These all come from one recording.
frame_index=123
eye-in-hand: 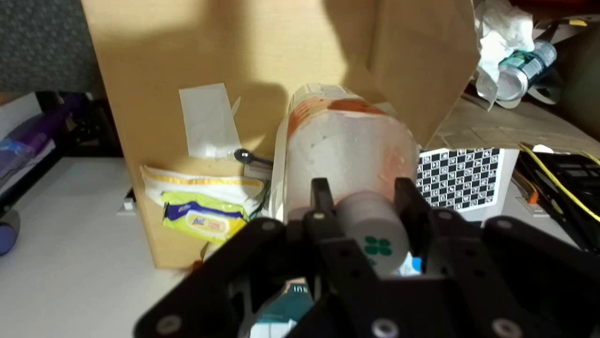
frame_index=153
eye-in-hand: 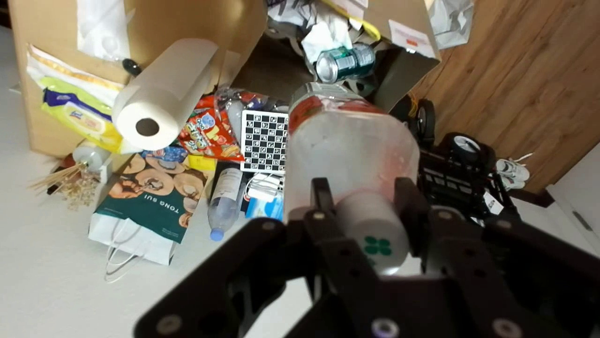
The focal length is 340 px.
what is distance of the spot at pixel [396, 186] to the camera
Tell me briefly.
It's about 162 mm away.
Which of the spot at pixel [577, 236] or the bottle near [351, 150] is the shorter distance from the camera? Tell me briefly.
The bottle near [351, 150], I think.
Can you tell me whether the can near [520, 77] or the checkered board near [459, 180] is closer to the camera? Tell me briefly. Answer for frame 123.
The closer one is the can.
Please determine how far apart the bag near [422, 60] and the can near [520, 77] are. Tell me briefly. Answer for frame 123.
About 153 mm, straight-line.
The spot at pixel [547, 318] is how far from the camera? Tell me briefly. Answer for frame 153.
The camera is 104 mm from the spot at pixel [547, 318].
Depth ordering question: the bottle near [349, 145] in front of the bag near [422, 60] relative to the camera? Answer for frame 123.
Yep
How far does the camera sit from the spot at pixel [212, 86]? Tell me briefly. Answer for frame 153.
862 mm from the camera.
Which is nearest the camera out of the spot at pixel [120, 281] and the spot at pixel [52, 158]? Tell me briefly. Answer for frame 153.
The spot at pixel [120, 281] is nearer the lens.
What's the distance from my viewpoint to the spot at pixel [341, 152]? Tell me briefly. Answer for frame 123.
Looks like 176 mm.
